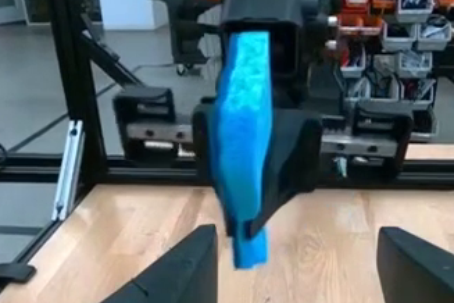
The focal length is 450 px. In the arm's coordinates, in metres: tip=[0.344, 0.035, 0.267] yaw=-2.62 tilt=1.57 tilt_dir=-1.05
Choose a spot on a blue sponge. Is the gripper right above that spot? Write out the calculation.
Blue sponge: pixel (242, 117)
Spot straight below the gripper: below the image
Error right in the image ≈ -0.017 m
Error up in the image ≈ 0.064 m
Image right, in the arm's axes = (cos(yaw), sin(yaw)) = (cos(-2.62), sin(-2.62)) = (-0.867, -0.498)
Image up, in the arm's axes = (-sin(yaw), cos(yaw)) = (0.498, -0.867)
Move = error right × image right + error up × image up = -0.017 × (-0.867, -0.498) + 0.064 × (0.498, -0.867) = (0.047, -0.047) m
Goal = tip + move = (0.344, 0.035) + (0.047, -0.047) = (0.391, -0.012) m
Distance to move = √(0.047² + (-0.047)²) = 0.066 m
Lined up (within 0.02 m)? 0.066 ≥ 0.02, so no
